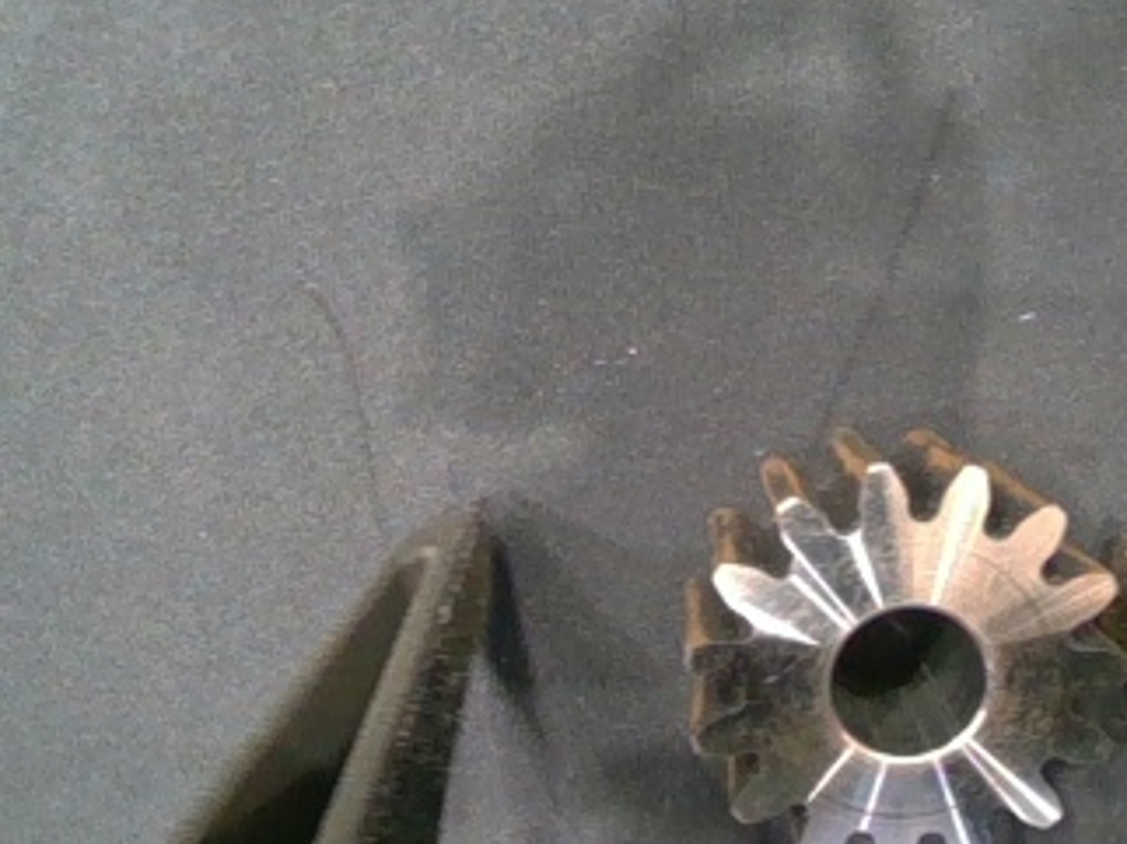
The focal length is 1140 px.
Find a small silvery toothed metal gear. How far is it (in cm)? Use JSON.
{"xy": [904, 663], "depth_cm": 12.0}
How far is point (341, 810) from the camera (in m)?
0.082
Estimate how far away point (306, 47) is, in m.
0.115
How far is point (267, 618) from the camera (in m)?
0.131
